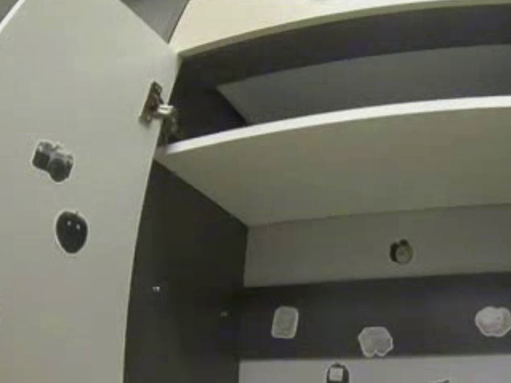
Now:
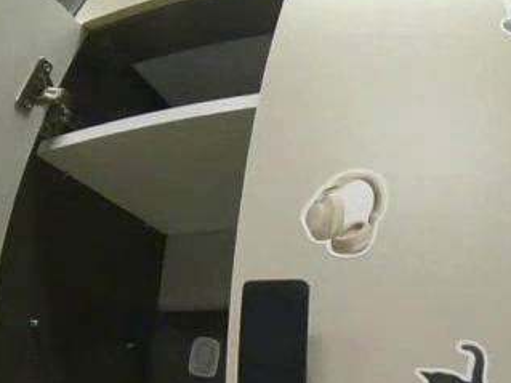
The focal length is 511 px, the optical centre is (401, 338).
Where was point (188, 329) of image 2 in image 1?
[270, 300]
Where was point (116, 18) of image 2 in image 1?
[206, 49]
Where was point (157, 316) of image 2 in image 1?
[243, 290]
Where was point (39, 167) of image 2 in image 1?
[158, 168]
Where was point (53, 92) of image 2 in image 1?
[165, 108]
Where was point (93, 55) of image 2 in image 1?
[187, 78]
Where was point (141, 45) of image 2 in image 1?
[224, 70]
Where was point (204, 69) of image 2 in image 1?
[276, 92]
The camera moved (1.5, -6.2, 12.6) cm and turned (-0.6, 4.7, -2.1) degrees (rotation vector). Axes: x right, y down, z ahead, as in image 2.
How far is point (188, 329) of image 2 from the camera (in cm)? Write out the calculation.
Same point in image 1: (270, 300)
Lens distortion: too large to triangulate
Depth ≈ 60.8 cm
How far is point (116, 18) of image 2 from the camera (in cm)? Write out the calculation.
Same point in image 1: (206, 49)
Lens distortion: too large to triangulate
Depth ≈ 34.7 cm
